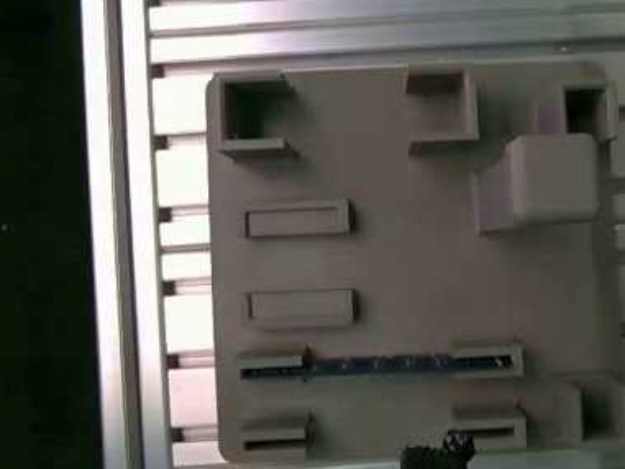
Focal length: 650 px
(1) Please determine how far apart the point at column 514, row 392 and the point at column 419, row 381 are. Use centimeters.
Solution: approx 5.1 centimeters
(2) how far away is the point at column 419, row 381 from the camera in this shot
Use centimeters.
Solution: Estimated at 34.4 centimeters.
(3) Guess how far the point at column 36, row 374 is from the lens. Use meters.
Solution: The depth is 1.218 meters.
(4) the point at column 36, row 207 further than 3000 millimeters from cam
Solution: no
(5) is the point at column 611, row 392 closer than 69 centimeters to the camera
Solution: yes
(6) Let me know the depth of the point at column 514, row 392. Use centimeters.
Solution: The depth is 33.9 centimeters.
